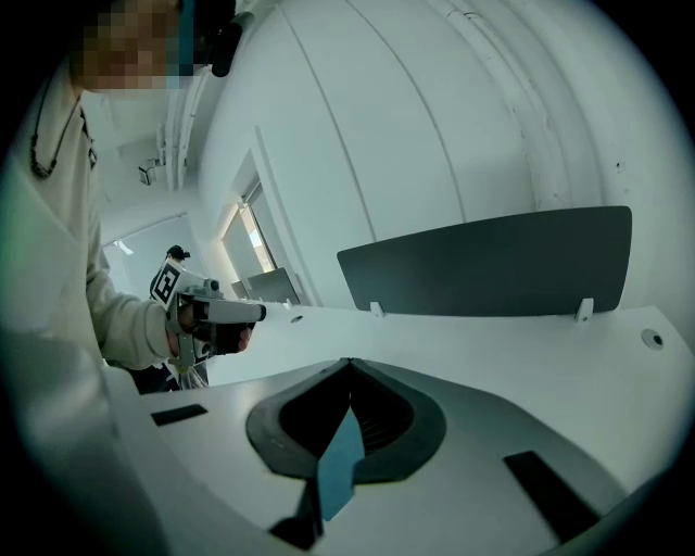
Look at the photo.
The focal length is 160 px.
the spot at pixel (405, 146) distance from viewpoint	0.398 metres
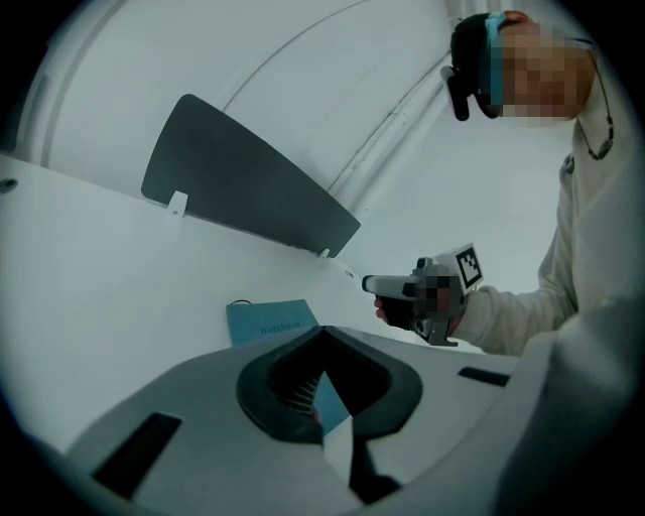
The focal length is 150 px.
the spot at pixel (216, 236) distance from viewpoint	0.346 metres
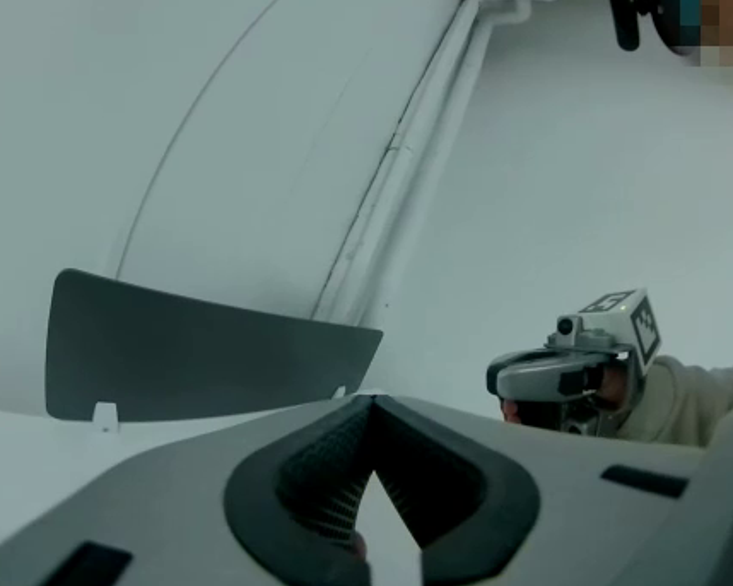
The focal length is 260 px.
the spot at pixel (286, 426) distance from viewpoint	0.081 metres
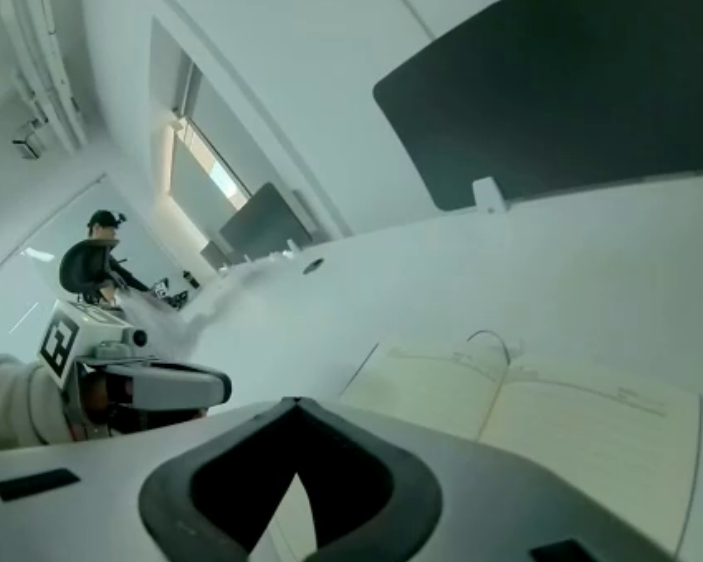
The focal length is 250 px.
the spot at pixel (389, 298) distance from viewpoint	0.385 metres
